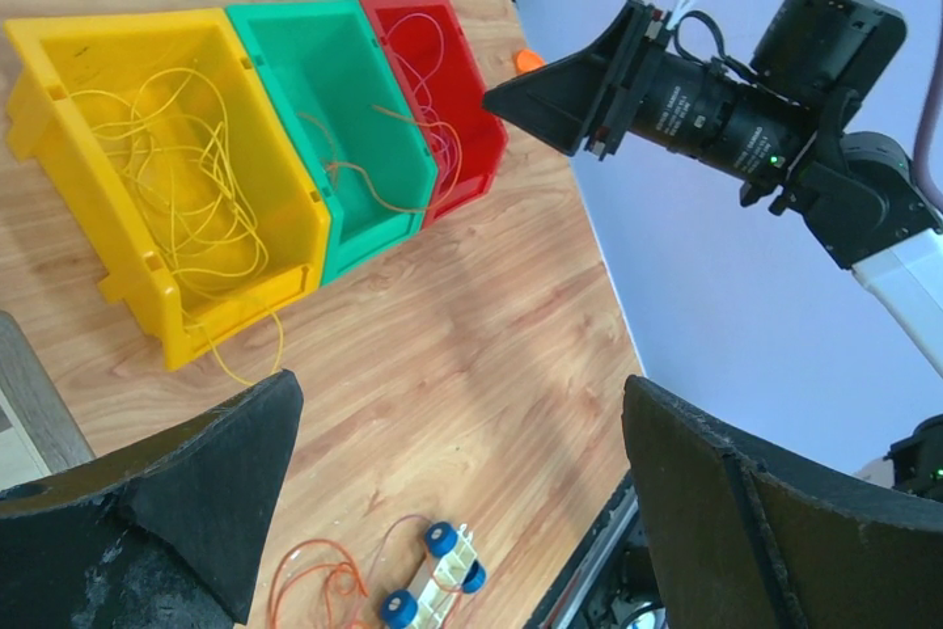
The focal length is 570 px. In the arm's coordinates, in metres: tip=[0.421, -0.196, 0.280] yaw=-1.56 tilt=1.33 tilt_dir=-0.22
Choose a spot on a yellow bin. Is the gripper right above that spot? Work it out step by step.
Yellow bin: at (161, 62)
Spot straight below the gripper: (135, 456)
Error right in the picture ≈ -0.046 m, ignoring height (the point only appears right of the landing spot because of the viewpoint)
Error up in the picture ≈ 0.224 m
Picture right, in the arm's axes = (cos(yaw), sin(yaw)) = (cos(-1.56), sin(-1.56)) = (0.011, -1.000)
Picture up, in the arm's axes = (-sin(yaw), cos(yaw)) = (1.000, 0.011)
Move = error right * picture right + error up * picture up = -0.046 * (0.011, -1.000) + 0.224 * (1.000, 0.011) = (0.223, 0.048) m
New position = tip + move = (0.421, -0.196) + (0.223, 0.048) = (0.644, -0.148) m
Distance to move = sqrt(0.223^2 + 0.048^2) = 0.228 m
Lined up (within 0.02 m)? 0.228 >= 0.02, so no
